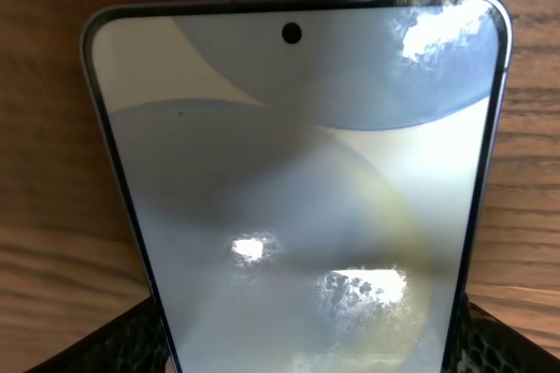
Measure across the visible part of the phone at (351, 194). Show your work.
True size ≈ 7.5 cm
Edge pixels: (124, 196), (482, 193)
Size in pixels = sqrt((482 - 124)^2 + (196 - 193)^2) = 358 px
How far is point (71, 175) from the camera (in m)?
0.078
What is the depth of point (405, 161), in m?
0.069
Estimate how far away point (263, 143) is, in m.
0.067
